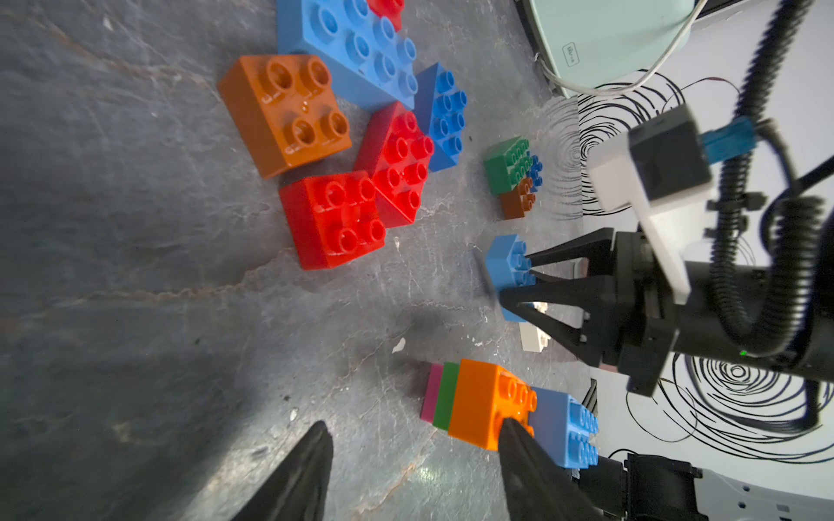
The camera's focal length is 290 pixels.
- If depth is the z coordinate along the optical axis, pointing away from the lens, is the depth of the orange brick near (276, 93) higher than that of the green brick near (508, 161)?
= no
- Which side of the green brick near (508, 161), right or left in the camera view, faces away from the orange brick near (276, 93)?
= right
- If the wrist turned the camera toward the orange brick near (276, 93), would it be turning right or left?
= left
